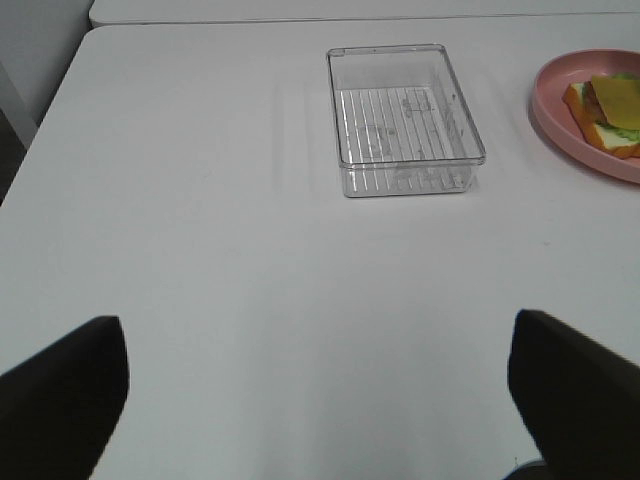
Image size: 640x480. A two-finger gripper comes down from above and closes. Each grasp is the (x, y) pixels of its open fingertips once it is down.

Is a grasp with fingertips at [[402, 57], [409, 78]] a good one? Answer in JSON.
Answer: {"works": true}

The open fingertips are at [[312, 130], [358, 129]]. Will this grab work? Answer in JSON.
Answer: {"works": true}

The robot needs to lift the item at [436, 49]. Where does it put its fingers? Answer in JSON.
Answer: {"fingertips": [[437, 132], [473, 112]]}

